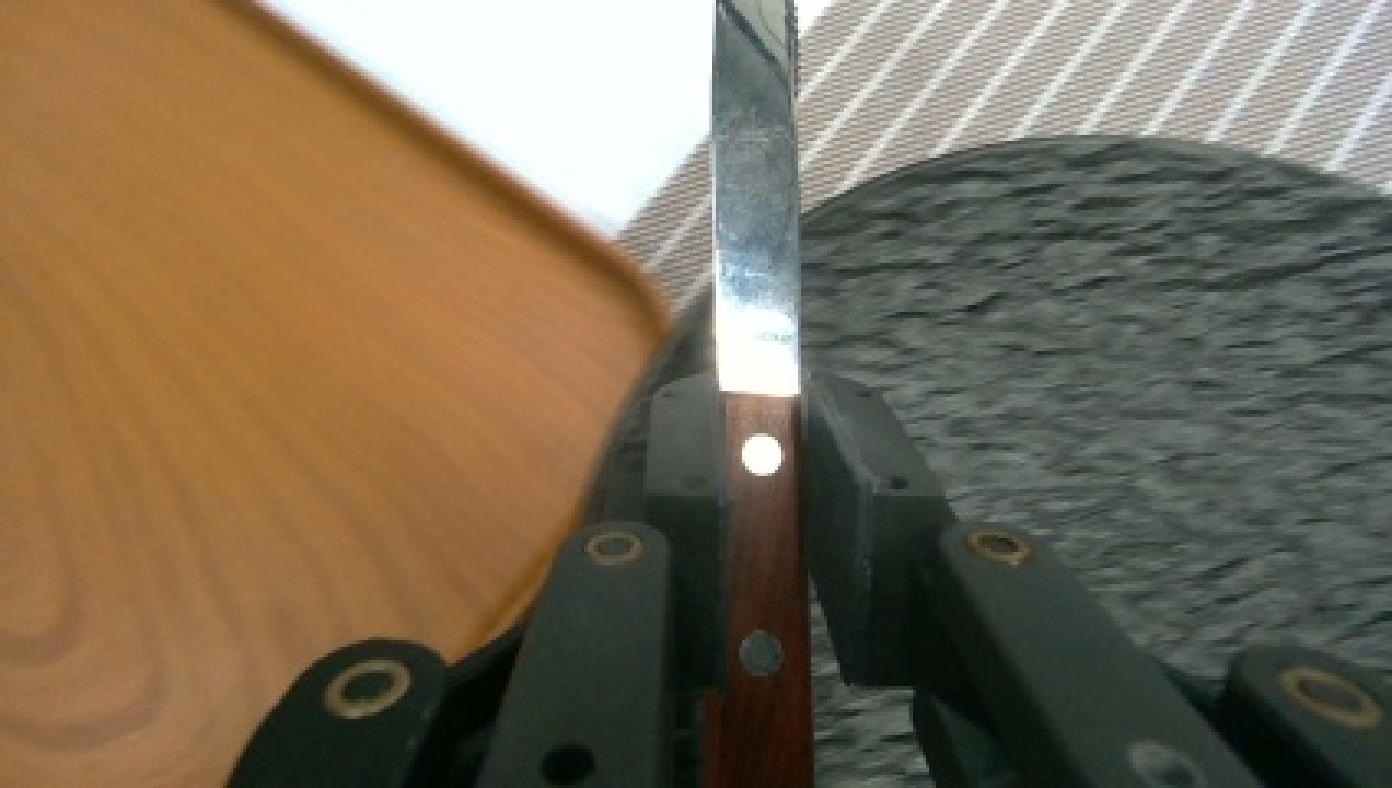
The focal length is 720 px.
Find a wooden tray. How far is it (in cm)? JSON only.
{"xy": [247, 408], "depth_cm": 17.3}
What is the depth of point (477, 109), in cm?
19.6
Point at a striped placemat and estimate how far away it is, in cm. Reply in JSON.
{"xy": [1016, 64], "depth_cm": 18.6}
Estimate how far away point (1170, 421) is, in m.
0.142
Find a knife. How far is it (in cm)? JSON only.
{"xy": [756, 247], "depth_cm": 9.7}
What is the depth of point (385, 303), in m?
0.178
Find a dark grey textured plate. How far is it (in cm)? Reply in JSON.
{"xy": [1114, 329], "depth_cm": 14.7}
